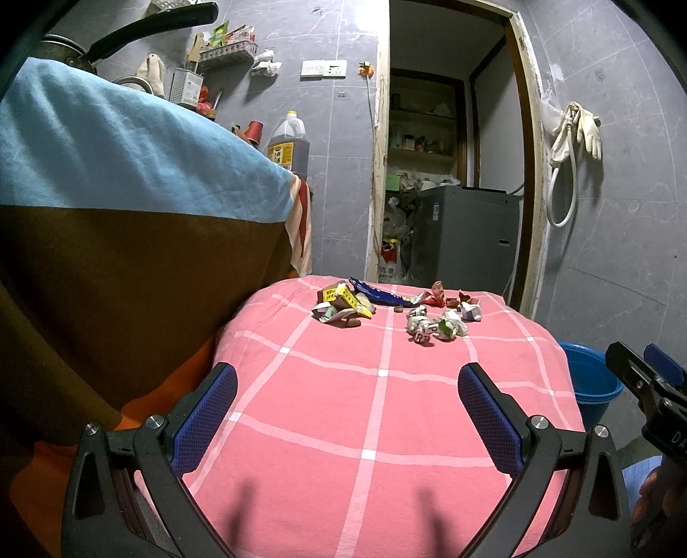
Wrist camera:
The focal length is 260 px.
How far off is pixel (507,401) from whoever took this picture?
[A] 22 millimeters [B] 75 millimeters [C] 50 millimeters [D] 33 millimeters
[B] 75 millimeters
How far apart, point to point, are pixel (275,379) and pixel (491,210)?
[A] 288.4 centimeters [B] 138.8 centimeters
[B] 138.8 centimeters
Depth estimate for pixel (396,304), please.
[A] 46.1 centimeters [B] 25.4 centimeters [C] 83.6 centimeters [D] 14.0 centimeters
[A] 46.1 centimeters
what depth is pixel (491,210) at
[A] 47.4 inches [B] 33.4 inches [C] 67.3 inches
[A] 47.4 inches
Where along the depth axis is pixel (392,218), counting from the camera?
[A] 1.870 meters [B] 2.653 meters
[A] 1.870 meters
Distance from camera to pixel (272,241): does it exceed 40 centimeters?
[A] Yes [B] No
[A] Yes
